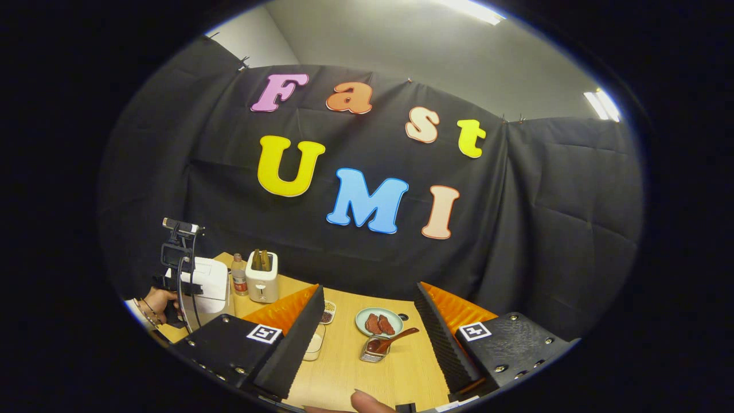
Where along the depth axis is the point at (354,327), counting from the camera in millimeters? Number only. Answer: 579
Compute the depth of the point at (514,224) in camera coordinates. I need it in millimeters. Number only. Answer: 707
I need to know: is the point at (219,203) over 420 millimeters from the camera? True or false? Answer: True
Let me know the depth of the point at (249,155). I need it in millimeters. Number only. Answer: 715
depth of the point at (356,85)
I need it in millimeters. Number only. Answer: 748
Guess how far the point at (289,244) is from the lens. I need it in millimeters. Number only. Answer: 858
Could you estimate how far the point at (520,263) is from the camera in millimeters? Number only. Answer: 609
